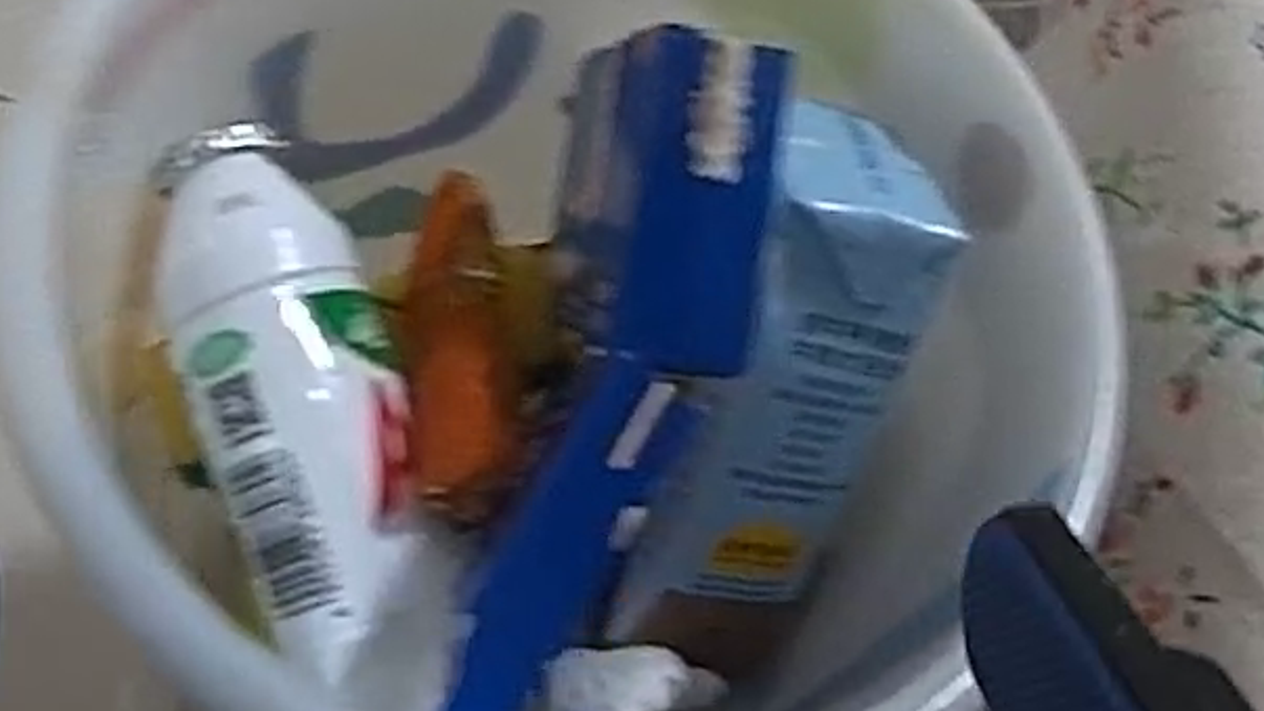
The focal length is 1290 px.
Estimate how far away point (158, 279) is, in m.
0.234
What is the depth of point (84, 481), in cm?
16.1
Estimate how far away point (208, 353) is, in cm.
22.4
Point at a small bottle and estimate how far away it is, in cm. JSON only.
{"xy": [277, 328], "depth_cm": 22.2}
